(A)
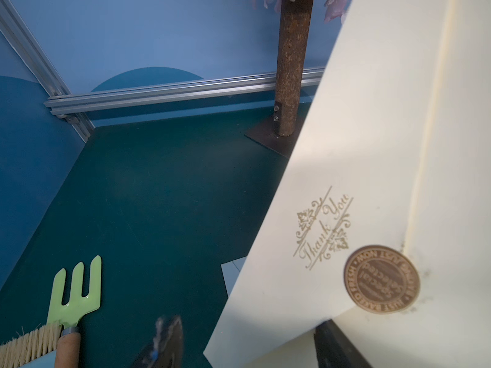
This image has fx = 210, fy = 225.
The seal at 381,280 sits 69 mm from the camera.
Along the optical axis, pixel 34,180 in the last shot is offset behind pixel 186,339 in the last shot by 188 mm.
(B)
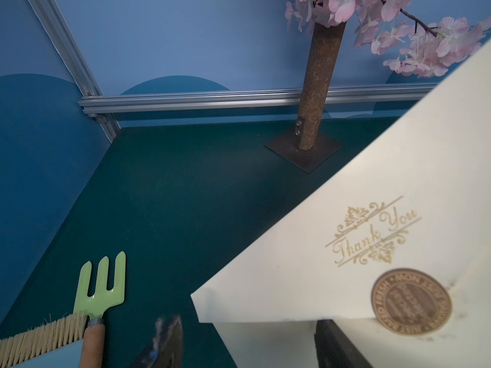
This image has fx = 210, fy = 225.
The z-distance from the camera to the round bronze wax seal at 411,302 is 70 mm.
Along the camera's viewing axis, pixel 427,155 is 71 mm out.
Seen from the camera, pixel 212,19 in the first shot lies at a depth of 451 mm.
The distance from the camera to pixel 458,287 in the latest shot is 65 mm.
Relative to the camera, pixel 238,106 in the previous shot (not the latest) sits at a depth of 570 mm.
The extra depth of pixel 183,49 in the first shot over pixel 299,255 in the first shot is 402 mm.
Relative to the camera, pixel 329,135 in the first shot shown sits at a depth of 78 mm.
